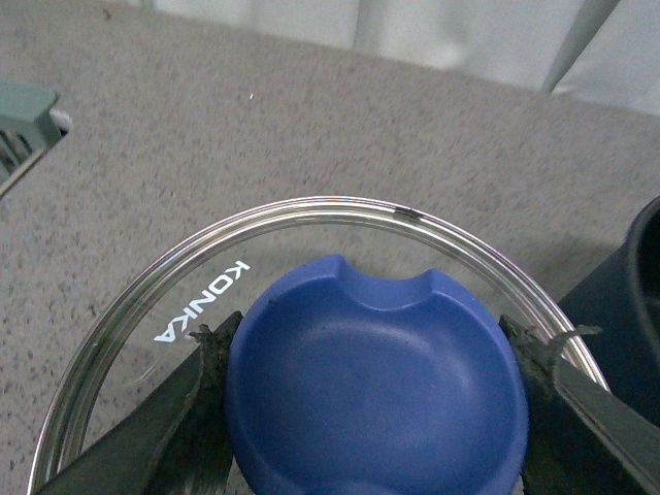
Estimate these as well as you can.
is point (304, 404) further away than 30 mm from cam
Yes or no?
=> yes
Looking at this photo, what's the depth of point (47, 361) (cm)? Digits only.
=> 18.9
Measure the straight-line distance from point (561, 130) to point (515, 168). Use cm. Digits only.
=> 8.0
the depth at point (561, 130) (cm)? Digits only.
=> 34.8
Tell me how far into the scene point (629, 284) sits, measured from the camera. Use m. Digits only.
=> 0.143
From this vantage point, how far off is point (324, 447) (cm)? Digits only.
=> 8.0
